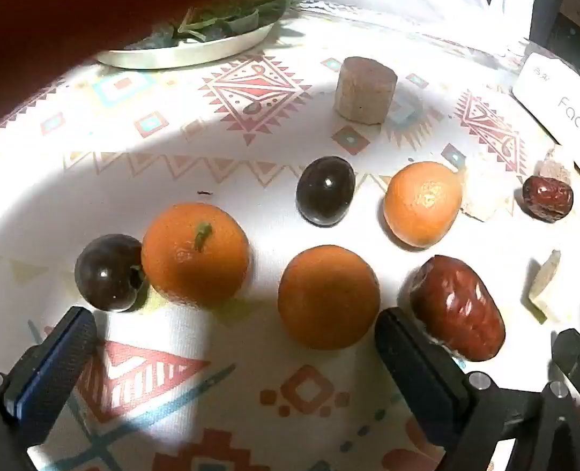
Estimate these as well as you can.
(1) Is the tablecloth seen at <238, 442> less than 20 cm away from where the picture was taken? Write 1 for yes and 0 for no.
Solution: 1
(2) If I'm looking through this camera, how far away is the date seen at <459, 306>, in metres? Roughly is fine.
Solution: 0.10 m
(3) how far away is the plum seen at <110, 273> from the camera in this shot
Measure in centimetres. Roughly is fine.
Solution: 9 cm
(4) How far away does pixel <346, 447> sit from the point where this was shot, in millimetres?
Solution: 96 mm
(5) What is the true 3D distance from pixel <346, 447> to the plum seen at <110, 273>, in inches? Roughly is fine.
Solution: 4 in
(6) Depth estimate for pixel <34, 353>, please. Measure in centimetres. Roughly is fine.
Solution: 7 cm
